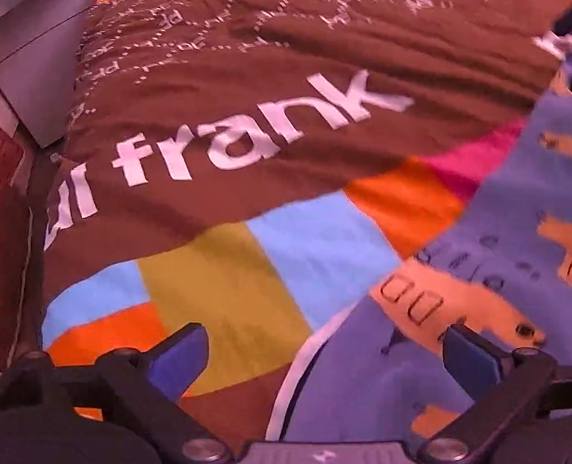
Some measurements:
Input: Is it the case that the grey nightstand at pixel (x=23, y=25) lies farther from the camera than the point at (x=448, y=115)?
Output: yes
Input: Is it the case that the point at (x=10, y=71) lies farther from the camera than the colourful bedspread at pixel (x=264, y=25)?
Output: yes
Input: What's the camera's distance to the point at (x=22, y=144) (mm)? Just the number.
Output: 1020
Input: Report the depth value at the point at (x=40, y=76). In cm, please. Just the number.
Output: 98.5
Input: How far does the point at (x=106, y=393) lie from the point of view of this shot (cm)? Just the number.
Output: 8.3
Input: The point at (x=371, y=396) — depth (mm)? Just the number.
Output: 162
